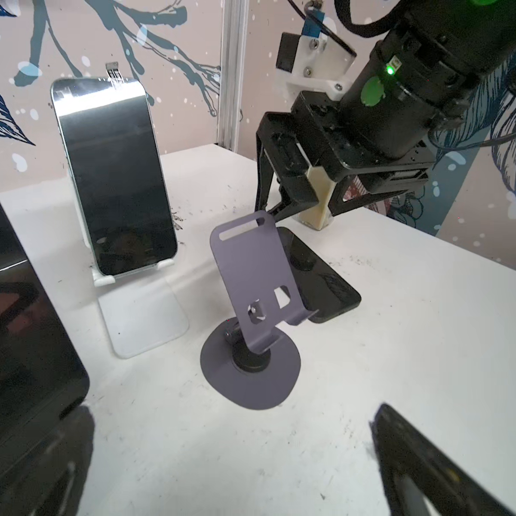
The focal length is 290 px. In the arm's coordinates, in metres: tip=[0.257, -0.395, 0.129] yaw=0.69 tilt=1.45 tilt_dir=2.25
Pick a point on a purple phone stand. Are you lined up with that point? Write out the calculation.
Purple phone stand: at (255, 286)
Spot straight below the gripper: below the image
Error right in the image ≈ 0.023 m
Error up in the image ≈ 0.107 m
Image right, in the arm's axes = (cos(yaw), sin(yaw)) = (cos(0.69), sin(0.69)) = (0.771, 0.637)
Image up, in the arm's axes = (-sin(yaw), cos(yaw)) = (-0.637, 0.771)
Move = error right × image right + error up × image up = 0.023 × (0.771, 0.637) + 0.107 × (-0.637, 0.771) = (-0.050, 0.097) m
Target = tip + move = (0.257, -0.395) + (-0.050, 0.097) = (0.207, -0.298) m
Length of the move = √((-0.050)² + 0.097²) = 0.109 m
Lined up (within 0.02 m)? 0.109 ≥ 0.02, so no
